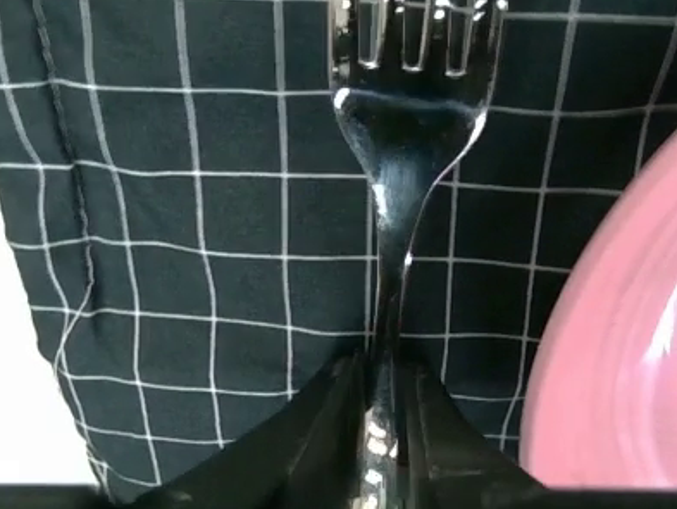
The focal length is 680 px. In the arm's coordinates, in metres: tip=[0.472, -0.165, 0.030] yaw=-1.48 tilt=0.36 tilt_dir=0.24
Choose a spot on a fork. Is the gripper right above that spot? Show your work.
Fork: pixel (410, 114)
Going straight down, the gripper lands at: (377, 377)
Error right in the image ≈ 0.007 m
Error up in the image ≈ 0.059 m
Image right, in the arm's axes = (cos(yaw), sin(yaw)) = (cos(-1.48), sin(-1.48)) = (0.091, -0.996)
Image up, in the arm's axes = (-sin(yaw), cos(yaw)) = (0.996, 0.091)
Move = error right × image right + error up × image up = 0.007 × (0.091, -0.996) + 0.059 × (0.996, 0.091) = (0.059, -0.002) m
Goal = tip + move = (0.472, -0.165) + (0.059, -0.002) = (0.531, -0.167) m
Length of the move = √(0.059² + (-0.002)²) = 0.059 m
Lined up (within 0.02 m)? 0.059 ≥ 0.02, so no
